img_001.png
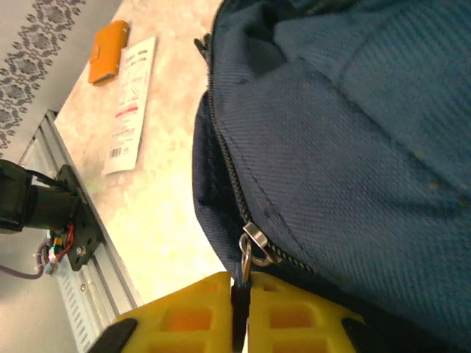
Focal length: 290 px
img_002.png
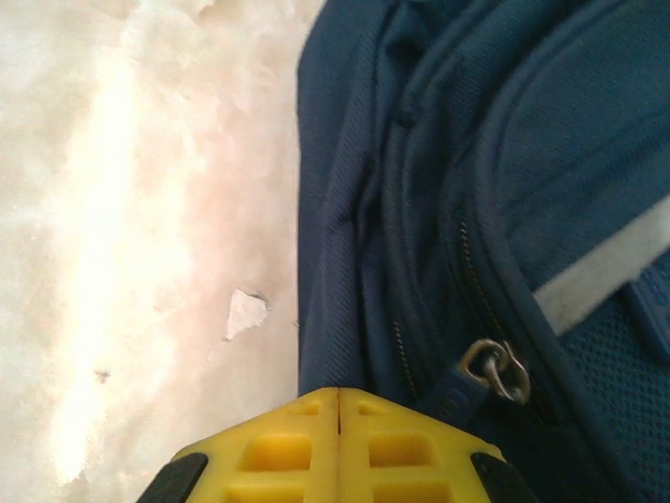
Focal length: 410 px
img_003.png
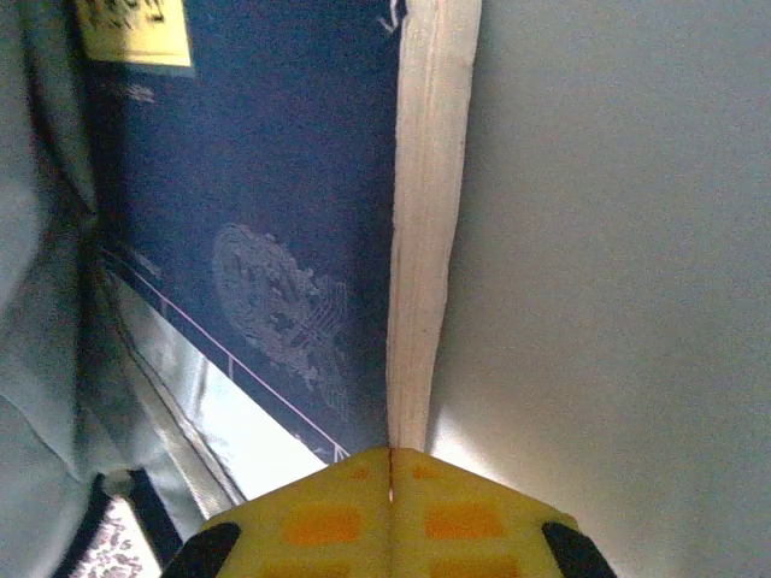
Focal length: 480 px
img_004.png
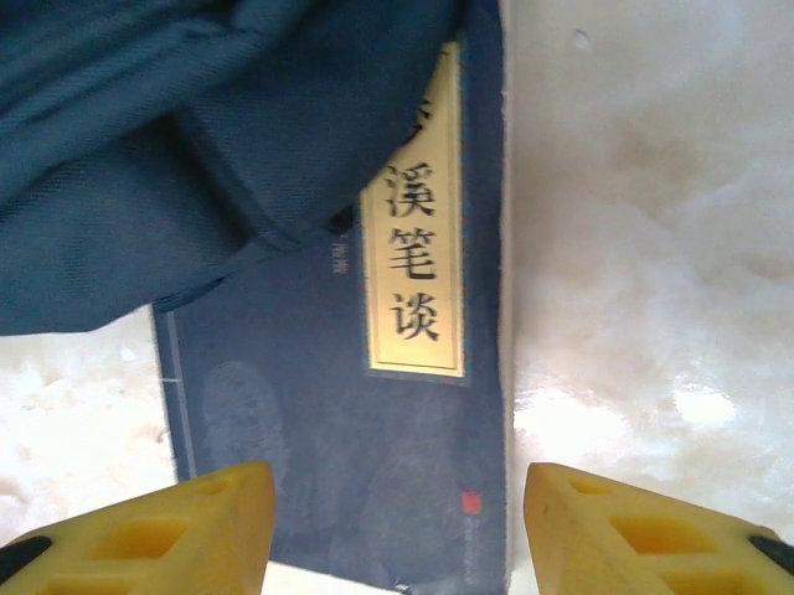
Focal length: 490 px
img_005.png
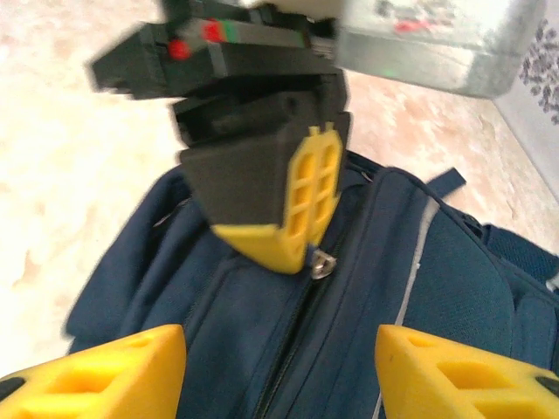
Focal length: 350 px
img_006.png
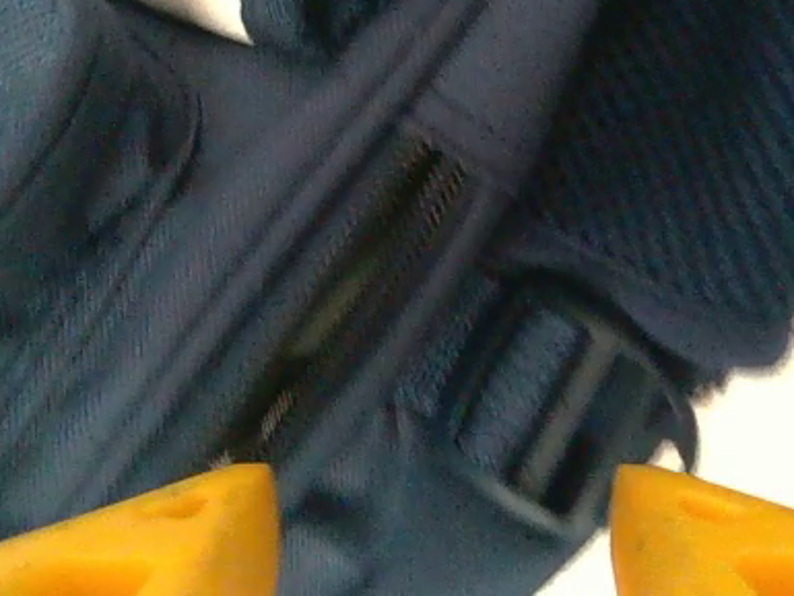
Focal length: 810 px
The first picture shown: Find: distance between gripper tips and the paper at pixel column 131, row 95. 0.413 m
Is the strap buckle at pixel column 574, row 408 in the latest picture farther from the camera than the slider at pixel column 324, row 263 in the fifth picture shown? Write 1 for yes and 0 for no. 0
